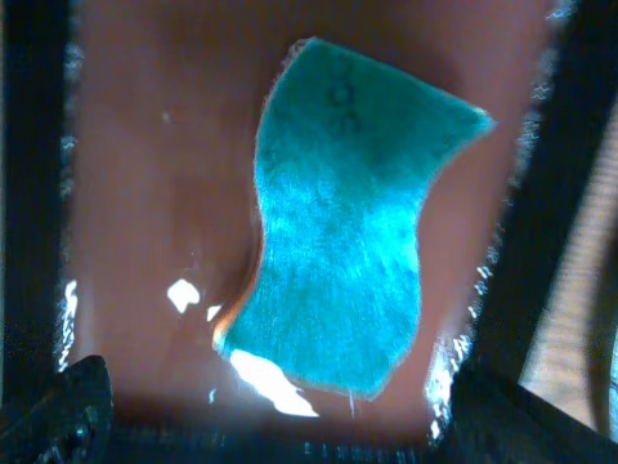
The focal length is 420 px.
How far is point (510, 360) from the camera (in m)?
0.164
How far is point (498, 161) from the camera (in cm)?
16.8
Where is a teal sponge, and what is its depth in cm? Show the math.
Location: (344, 221)
Edge pixels: (283, 373), (395, 70)
Span in the image = sqrt((395 - 283)^2 + (373 - 70)^2) = 323 px
Real span: about 11.7 cm
Distance from the camera = focal length * real span / span in the image = 420 * 11.7 / 323 = 15.2 cm
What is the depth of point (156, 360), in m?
0.181
